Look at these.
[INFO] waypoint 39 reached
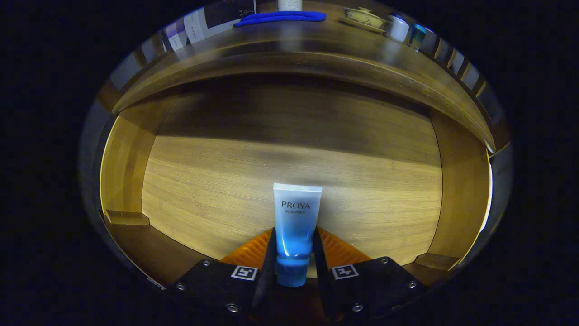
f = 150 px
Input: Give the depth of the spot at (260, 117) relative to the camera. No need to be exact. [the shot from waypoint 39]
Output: approx. 0.16 m
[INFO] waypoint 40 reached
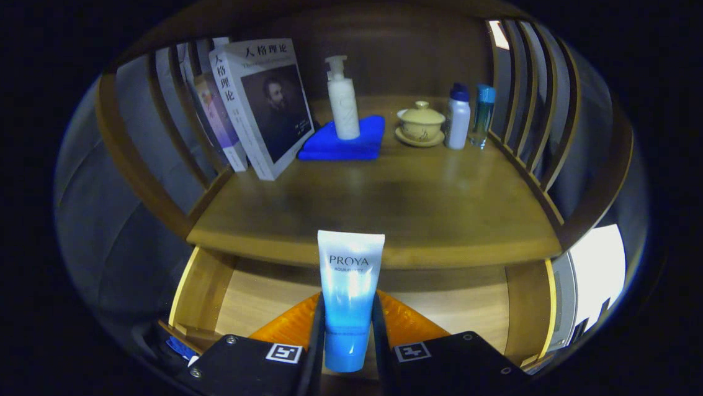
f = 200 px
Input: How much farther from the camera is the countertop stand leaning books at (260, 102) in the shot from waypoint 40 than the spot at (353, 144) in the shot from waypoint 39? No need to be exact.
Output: 0.09 m
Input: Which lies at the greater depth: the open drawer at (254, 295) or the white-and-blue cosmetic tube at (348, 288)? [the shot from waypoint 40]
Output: the open drawer
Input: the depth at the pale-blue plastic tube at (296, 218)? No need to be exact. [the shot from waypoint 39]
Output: approx. 0.11 m
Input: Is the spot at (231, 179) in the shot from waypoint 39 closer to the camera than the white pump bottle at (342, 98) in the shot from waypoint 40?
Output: yes
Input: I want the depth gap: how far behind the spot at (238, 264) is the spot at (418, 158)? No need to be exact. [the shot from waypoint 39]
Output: approx. 0.08 m
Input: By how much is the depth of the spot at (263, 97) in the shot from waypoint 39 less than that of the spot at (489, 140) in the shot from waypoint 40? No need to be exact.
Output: 0.18 m
